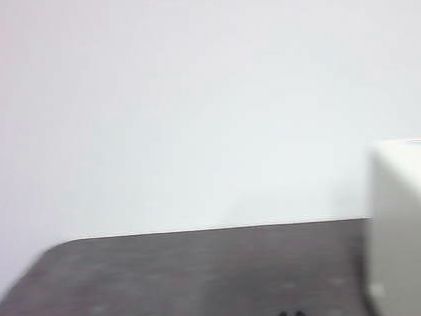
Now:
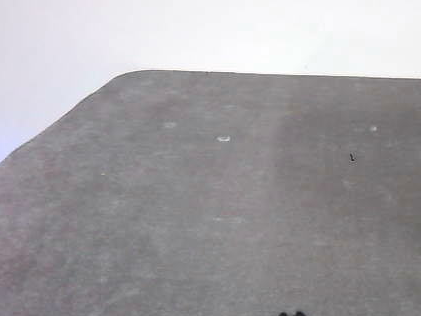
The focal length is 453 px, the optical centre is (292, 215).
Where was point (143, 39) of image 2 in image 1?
[66, 215]
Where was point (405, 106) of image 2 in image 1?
[314, 255]
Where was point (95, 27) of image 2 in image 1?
[18, 210]
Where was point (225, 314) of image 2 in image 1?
out of view
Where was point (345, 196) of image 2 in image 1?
out of view
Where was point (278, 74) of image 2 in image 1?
[199, 231]
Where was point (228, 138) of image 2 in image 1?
out of view
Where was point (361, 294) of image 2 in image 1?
out of view
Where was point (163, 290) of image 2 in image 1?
out of view
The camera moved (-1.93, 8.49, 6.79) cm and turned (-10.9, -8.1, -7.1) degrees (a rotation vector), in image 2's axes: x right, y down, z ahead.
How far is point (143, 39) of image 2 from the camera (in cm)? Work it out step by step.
Same point in image 1: (66, 215)
Lens distortion: small
Without the rotation = (66, 215) rotated by (10.9, 8.1, 7.1) degrees = (144, 107)
Parallax in y = 107 - 39 = 68 px
Pixels from centre = 107 - 215 = -108 px
Depth = (focal length · move down - pixels from centre · move ahead) / parallax = (453 · 8.49 - (-108) · 6.79) / 68 = (3845.97 - (-733.32)) / 68 = 4579.29 / 68 = 67.3 cm
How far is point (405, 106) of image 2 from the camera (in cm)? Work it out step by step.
Same point in image 1: (314, 255)
Lens distortion: small
Without the rotation = (314, 255) rotated by (10.9, 8.1, 7.1) degrees = (379, 175)
Parallax in y = 175 - 106 = 69 px
Pixels from centre = 175 - 215 = -40 px
Depth = (focal length · move down - pixels from centre · move ahead) / parallax = (453 · 8.49 - (-40) · 6.79) / 69 = (3845.97 - (-271.6)) / 69 = 4117.57 / 69 = 59.7 cm
